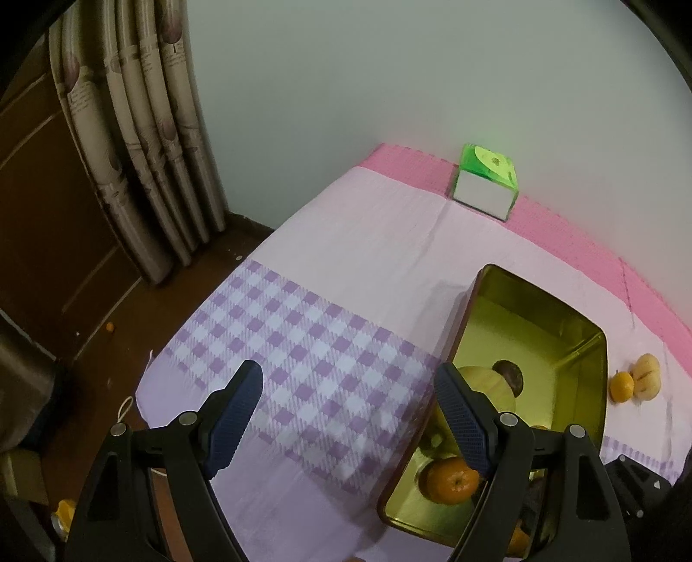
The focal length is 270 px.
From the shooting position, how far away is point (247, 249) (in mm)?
990

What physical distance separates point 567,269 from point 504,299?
0.18 meters

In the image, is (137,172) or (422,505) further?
(137,172)

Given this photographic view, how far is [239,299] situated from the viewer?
250 mm

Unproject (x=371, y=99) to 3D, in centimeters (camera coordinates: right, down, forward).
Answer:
(4.9, -38.2, 42.1)

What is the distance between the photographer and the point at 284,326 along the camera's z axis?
0.24 metres

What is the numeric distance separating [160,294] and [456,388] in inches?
42.98

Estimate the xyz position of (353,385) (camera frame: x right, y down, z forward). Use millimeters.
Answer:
(5, 75, 208)

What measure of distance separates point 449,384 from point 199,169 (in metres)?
0.99

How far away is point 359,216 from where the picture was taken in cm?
33.0

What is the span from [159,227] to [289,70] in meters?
0.69

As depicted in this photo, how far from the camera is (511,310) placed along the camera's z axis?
25.0cm

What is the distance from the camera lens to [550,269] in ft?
0.97

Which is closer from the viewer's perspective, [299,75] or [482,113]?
[482,113]

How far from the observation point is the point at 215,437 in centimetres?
6.4

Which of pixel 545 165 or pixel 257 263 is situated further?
pixel 545 165

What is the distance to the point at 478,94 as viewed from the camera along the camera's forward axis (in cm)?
31.6

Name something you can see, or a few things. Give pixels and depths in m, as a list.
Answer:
- counter [346, 241]: 0.302 m
